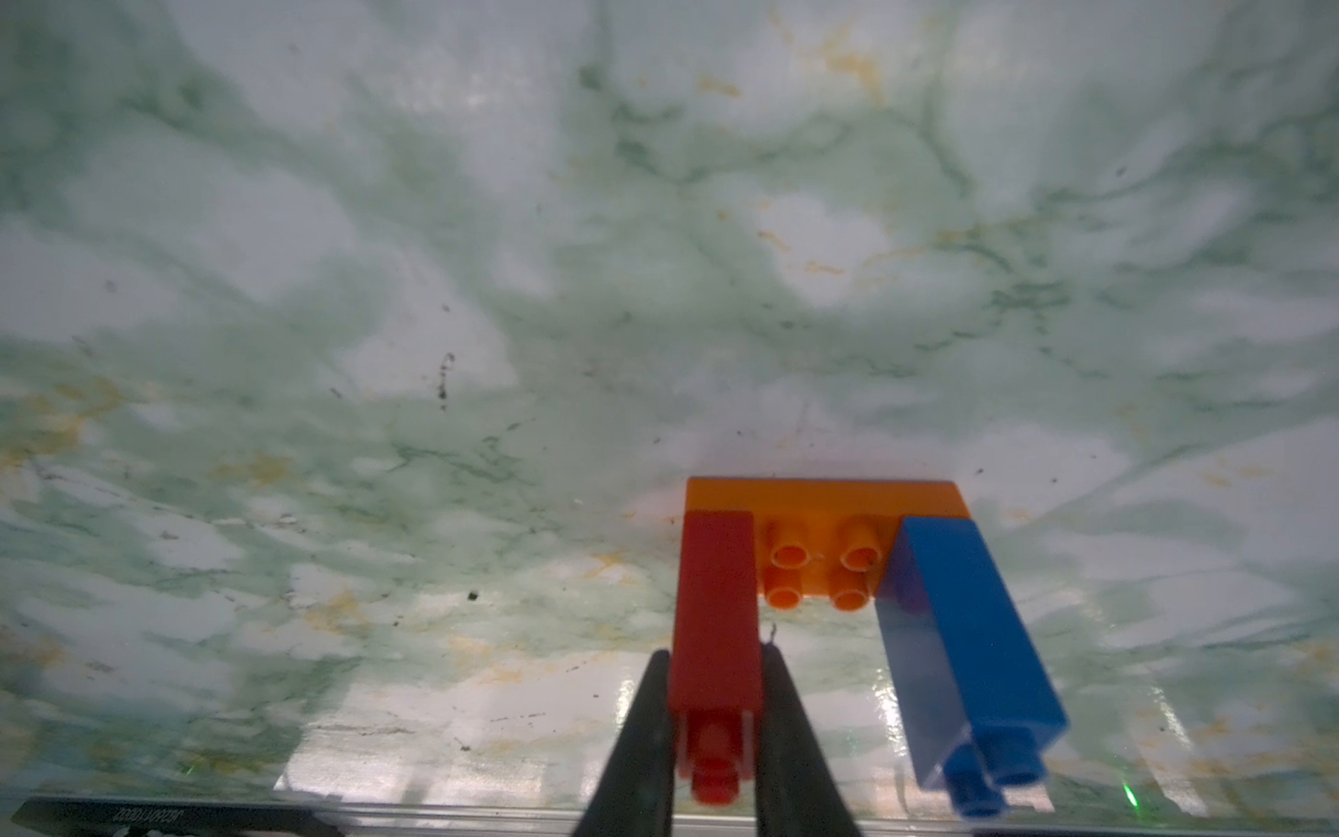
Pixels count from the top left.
farther from lens, the flat orange studded plate or the tall blue plastic brick seen at (963, 614): the flat orange studded plate
d(the flat orange studded plate seen at (821, 494), the tall red plastic brick seen at (712, 596)): 0.033 metres
the tall blue plastic brick seen at (963, 614) grip opening: 0.026 metres
